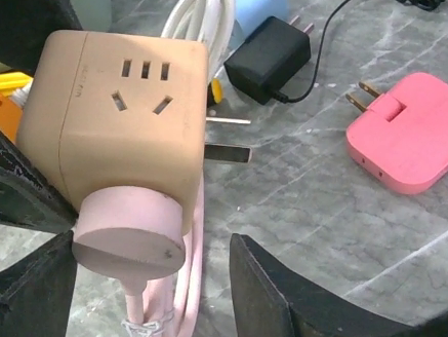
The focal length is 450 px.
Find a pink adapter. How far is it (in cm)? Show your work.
Position in the image: (418, 128)
Opposite edges: (370, 172), (442, 81)
Size in the image = sqrt((442 - 370)^2 + (172 - 81)^2) = 116 px
Physical size ≈ 6.8 cm
Depth = focal length * physical size / size in the image = 450 * 6.8 / 116 = 26.4 cm
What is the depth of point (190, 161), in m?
0.13
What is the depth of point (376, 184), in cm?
26.4
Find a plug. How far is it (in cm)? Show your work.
Position in the image: (274, 53)
Opposite edges: (238, 89), (298, 29)
Size in the image = sqrt((298 - 238)^2 + (89 - 29)^2) = 85 px
Physical size ≈ 5.5 cm
Depth = focal length * physical size / size in the image = 450 * 5.5 / 85 = 29.1 cm
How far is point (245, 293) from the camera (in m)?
0.12
